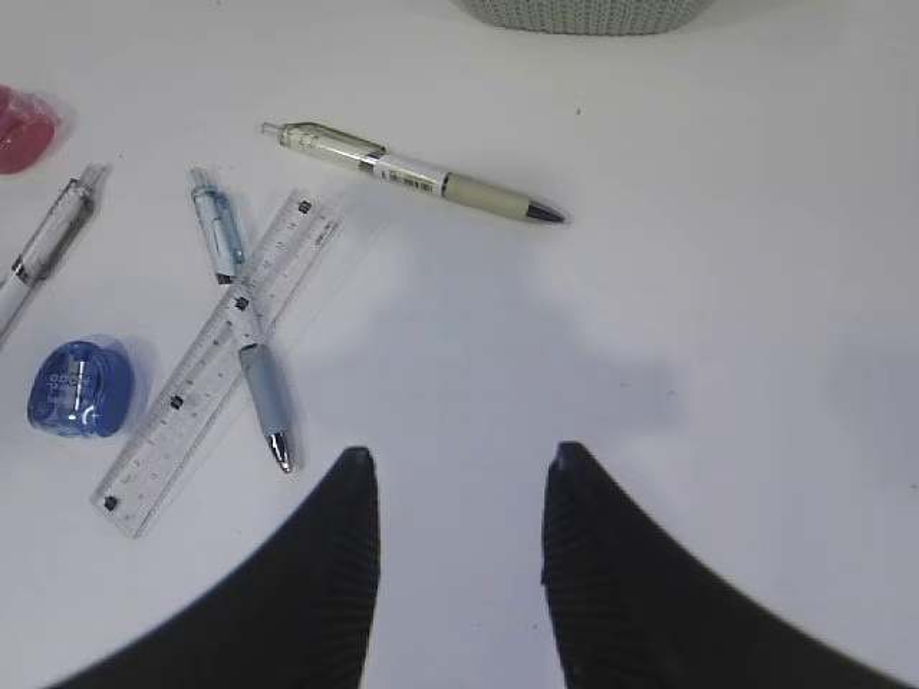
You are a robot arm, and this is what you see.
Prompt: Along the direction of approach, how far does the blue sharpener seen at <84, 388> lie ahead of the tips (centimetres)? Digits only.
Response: 16.2

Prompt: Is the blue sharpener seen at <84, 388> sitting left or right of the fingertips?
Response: left

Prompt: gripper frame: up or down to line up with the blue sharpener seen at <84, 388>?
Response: down

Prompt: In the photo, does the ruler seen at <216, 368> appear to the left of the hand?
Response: Yes

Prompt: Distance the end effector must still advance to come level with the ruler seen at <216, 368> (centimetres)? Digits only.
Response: 17.3

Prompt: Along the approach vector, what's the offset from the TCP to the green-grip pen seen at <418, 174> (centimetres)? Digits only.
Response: 21.2

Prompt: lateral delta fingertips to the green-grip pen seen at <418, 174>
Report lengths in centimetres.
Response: 1.2 left

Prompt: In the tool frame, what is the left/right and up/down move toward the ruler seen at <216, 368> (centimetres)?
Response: 10.0 left, 7.4 down

